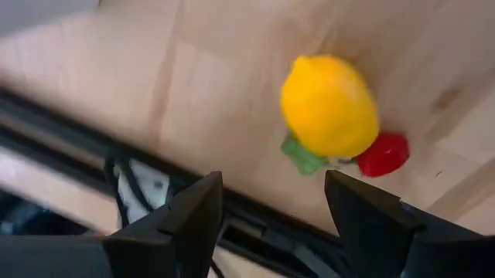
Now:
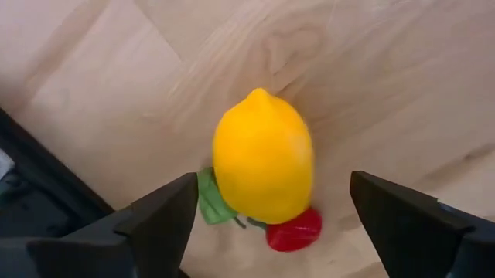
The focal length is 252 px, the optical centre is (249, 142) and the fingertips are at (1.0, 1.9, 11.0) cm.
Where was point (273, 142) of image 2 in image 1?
[323, 90]
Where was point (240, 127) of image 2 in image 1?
[297, 92]
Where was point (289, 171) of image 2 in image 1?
[346, 106]
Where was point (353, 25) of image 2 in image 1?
out of view
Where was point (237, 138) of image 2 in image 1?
[298, 102]
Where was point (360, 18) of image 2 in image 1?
out of view
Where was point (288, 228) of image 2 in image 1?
[375, 155]
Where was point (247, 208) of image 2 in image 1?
[329, 149]
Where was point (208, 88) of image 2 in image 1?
[264, 75]
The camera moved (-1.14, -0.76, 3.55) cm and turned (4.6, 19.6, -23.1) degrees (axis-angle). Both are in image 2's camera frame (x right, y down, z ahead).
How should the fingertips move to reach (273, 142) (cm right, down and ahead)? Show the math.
Match in image 1: (323, 90)
Lens distortion: small
Without the rotation = (323, 90) rotated by (-4.6, -19.6, 23.1) degrees = (246, 127)
Shift in x = 246 - 273 = -27 px
Pixels from centre = 246 - 249 = -3 px
Depth = (focal length * move right - pixels from centre * move ahead) / shift = (252 * (-1.14) - (-3) * 3.55) / (-27) = (-287.28 - (-10.65)) / (-27) = -276.63 / (-27) = 10.2 cm
Right of the camera = (x - centre x) * depth / focal length = (273 - 249) * 10.2 / 252 = 1.0 cm
Down from the camera = (y - centre y) * depth / focal length = (142 - 142) * 10.2 / 252 = 0.0 cm
From the fingertips = (right, down, depth) - fingertips = (1.0, 0.0, 10.2) - (1.0, 1.9, 11.0) = (0.0, -1.9, -0.8) cm
Between the fingers? no
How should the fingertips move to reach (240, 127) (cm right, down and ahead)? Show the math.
Match in image 1: (297, 92)
Lens distortion: small
Without the rotation = (297, 92) rotated by (-4.6, -19.6, 23.1) degrees = (224, 118)
Shift in x = 224 - 240 = -16 px
Pixels from centre = 224 - 249 = -25 px
Depth = (focal length * move right - pixels from centre * move ahead) / shift = (252 * (-1.14) - (-25) * 3.55) / (-16) = (-287.28 - (-88.75)) / (-16) = -198.53 / (-16) = 12.4 cm
Right of the camera = (x - centre x) * depth / focal length = (240 - 249) * 12.4 / 252 = -0.4 cm
Down from the camera = (y - centre y) * depth / focal length = (127 - 142) * 12.4 / 252 = -0.7 cm
From the fingertips = (right, down, depth) - fingertips = (-0.4, -0.7, 12.4) - (1.0, 1.9, 11.0) = (-1.4, -2.6, 1.4) cm
Between the fingers? no
